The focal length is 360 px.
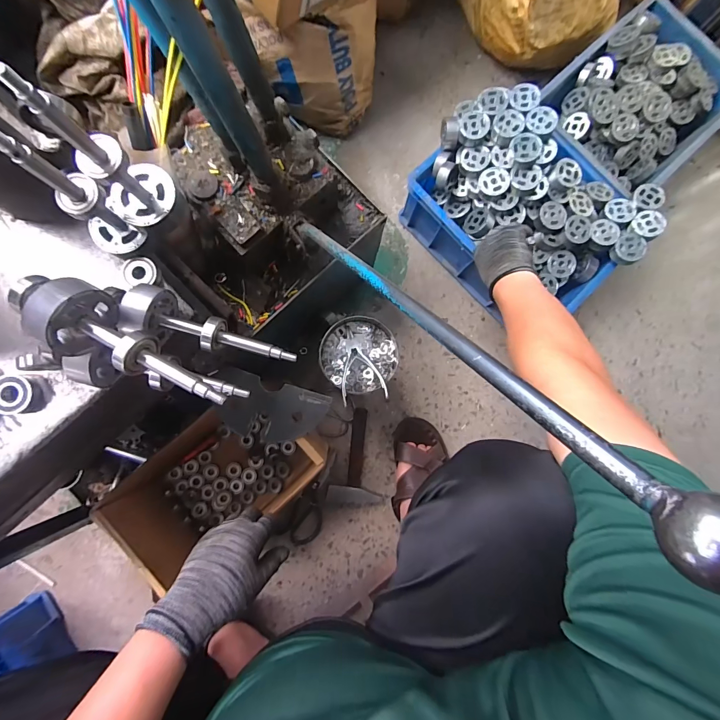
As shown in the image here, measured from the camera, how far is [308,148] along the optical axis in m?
0.449

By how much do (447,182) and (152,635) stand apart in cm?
76.9

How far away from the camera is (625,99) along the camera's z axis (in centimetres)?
70.4

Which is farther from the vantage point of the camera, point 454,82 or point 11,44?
point 454,82

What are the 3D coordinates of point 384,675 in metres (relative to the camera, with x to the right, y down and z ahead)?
(0.020, 0.251, 0.284)

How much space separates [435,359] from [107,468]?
0.698m

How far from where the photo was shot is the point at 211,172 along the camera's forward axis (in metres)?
0.431

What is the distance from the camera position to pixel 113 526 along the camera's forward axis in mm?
542

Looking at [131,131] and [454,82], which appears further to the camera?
[454,82]

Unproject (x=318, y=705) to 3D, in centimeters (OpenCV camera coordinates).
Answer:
(-3.3, 27.3, 28.2)

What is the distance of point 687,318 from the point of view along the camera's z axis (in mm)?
830

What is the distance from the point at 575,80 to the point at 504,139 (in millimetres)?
310

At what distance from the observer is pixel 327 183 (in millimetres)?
452

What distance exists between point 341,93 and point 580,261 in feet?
1.960

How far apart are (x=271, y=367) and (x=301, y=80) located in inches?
22.42

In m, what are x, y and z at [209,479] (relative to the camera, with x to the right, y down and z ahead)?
(-0.303, 0.242, 0.719)

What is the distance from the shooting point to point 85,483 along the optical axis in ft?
2.318

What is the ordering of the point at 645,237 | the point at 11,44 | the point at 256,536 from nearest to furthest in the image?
1. the point at 256,536
2. the point at 11,44
3. the point at 645,237

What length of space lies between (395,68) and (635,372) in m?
0.923

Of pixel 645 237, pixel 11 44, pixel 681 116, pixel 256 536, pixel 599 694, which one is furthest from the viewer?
pixel 681 116

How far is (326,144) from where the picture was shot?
0.828 m

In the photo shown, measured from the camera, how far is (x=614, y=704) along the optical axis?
0.165 metres
